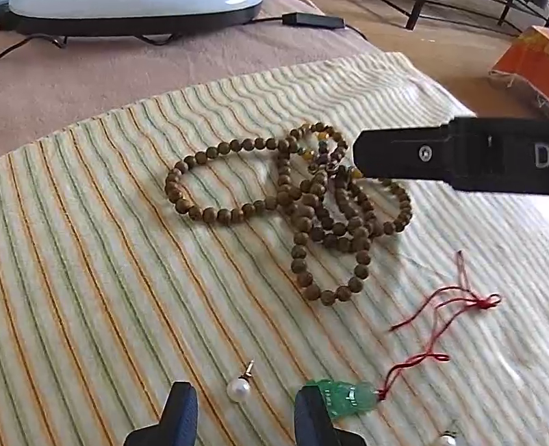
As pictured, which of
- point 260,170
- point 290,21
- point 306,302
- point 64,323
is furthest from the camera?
point 290,21

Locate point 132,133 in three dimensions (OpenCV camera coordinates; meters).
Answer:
(-0.077, -0.052, 0.222)

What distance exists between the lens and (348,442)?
0.086 meters

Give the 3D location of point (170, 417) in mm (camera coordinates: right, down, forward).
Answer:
(-25, 47, 92)

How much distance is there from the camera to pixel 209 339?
152mm

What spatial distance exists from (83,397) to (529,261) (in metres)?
0.255

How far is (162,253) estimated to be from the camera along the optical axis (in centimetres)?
17.2

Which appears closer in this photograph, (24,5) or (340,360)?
(340,360)

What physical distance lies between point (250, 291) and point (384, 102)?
0.198 meters

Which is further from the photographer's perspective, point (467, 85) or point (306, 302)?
point (467, 85)

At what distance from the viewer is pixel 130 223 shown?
180 millimetres

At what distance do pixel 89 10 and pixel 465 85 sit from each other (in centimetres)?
132.7

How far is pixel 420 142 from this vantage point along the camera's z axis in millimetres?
138

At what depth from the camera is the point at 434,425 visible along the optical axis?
149mm

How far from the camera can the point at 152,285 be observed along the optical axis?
0.529 ft

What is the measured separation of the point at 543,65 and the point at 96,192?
5.133 feet

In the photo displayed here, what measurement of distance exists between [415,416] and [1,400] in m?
0.159

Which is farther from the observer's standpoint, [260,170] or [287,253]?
[260,170]

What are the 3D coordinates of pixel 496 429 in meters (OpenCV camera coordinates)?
(0.102, 0.087, 0.153)

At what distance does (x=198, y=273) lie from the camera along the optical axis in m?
0.170

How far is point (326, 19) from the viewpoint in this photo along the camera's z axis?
1.325 feet

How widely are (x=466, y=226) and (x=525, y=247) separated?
5.0cm

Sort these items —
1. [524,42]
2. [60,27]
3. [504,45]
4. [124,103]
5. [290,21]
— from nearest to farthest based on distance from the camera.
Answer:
[124,103], [60,27], [290,21], [524,42], [504,45]
